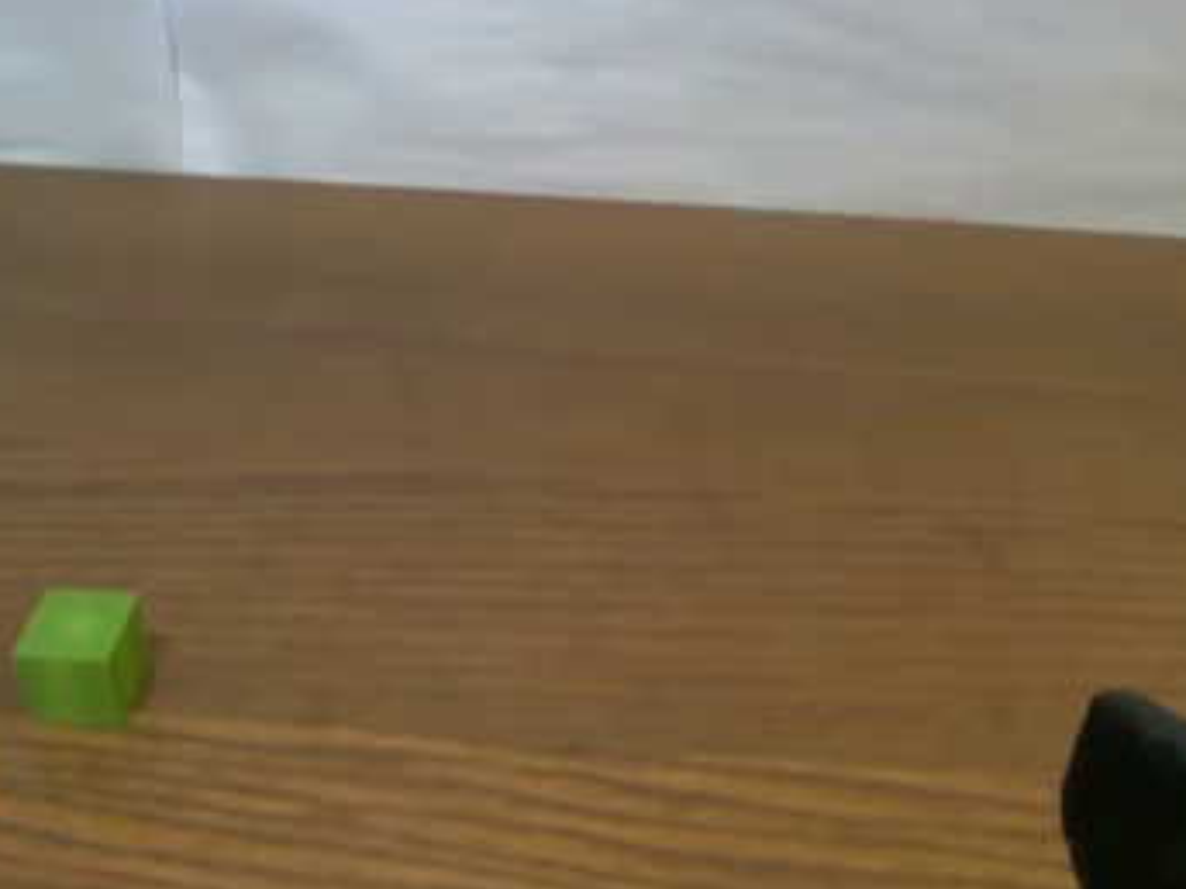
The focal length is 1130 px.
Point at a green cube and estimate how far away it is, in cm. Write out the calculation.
Pixel: (87, 642)
Edge pixels: (82, 590), (82, 725)
Size in the image = 725 - 590 = 135 px
Actual size ≈ 3.7 cm
Distance from the camera = focal length · actual size / size in the image = 1130 · 3.7 / 135 = 31.0 cm
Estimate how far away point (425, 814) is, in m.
0.294
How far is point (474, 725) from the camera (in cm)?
32.0
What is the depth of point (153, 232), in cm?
59.0
